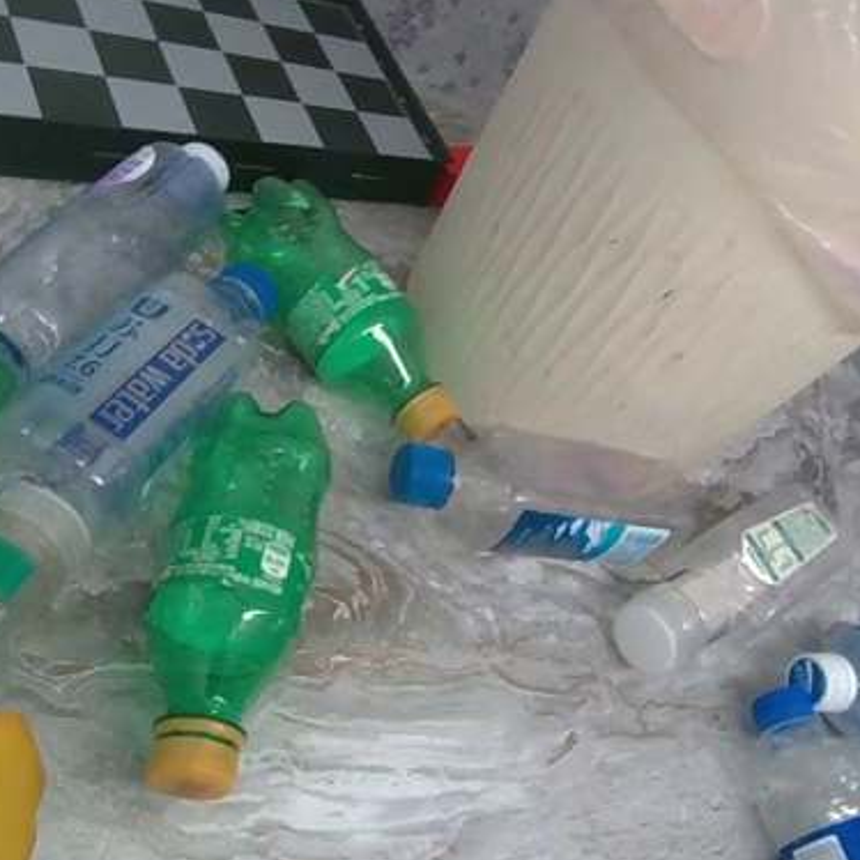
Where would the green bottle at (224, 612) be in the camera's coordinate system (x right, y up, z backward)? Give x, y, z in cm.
(-8.9, -6.9, -32.0)

